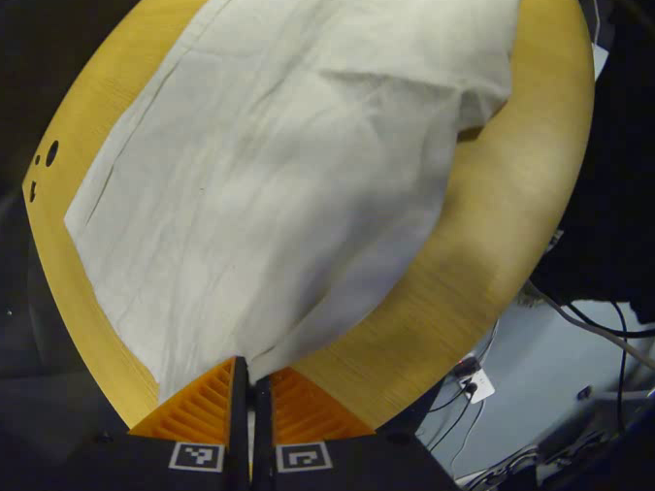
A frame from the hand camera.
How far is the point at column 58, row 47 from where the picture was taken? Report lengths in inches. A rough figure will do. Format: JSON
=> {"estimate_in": 11}
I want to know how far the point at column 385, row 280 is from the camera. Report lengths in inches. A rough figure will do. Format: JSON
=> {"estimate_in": 5}
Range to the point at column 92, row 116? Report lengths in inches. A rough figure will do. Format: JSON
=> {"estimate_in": 12}
